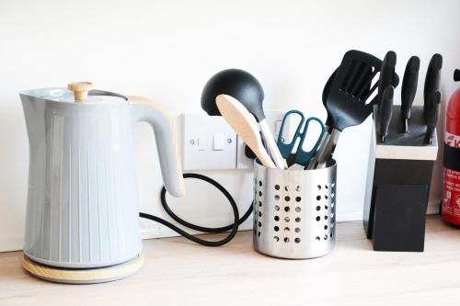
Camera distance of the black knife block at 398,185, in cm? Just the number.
150.0
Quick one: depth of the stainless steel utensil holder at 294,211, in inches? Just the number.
57.5
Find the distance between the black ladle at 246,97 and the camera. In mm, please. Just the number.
1462
